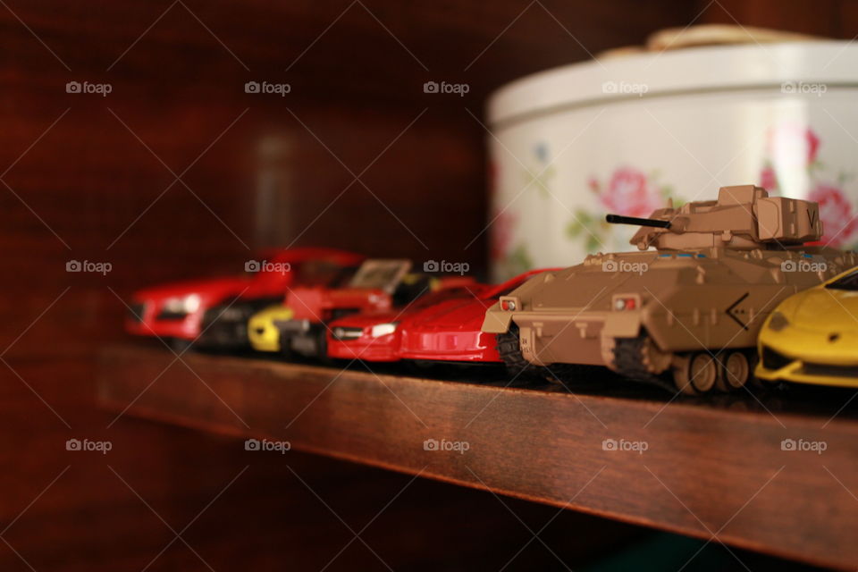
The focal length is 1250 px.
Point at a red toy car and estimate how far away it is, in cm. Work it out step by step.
Pixel: (248, 287)
Edges: (125, 326), (363, 256)
Span in the image = sqrt((363 - 125)^2 + (326 - 256)^2) = 248 px
Real span: about 8.9 cm
Depth = focal length * real span / span in the image = 1250 * 8.9 / 248 = 44.9 cm
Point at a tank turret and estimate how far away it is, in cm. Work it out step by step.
Pixel: (729, 222)
Edges: (608, 221), (819, 217)
Span in the image = sqrt((819 - 608)^2 + (221 - 217)^2) = 211 px
Real span: about 5.5 cm
Depth = focal length * real span / span in the image = 1250 * 5.5 / 211 = 32.6 cm
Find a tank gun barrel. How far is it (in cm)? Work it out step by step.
Pixel: (637, 221)
Edges: (605, 217), (669, 224)
Span in the image = sqrt((669 - 605)^2 + (224 - 217)^2) = 64 px
Real span: about 1.7 cm
Depth = focal length * real span / span in the image = 1250 * 1.7 / 64 = 33.2 cm
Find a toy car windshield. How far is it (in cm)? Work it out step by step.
Pixel: (380, 274)
Edges: (349, 282), (410, 267)
Span in the image = sqrt((410 - 349)^2 + (282 - 267)^2) = 63 px
Real span: about 2.1 cm
Depth = focal length * real span / span in the image = 1250 * 2.1 / 63 = 41.7 cm
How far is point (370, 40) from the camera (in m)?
0.521
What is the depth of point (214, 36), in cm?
48.6
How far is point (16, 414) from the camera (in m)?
0.448
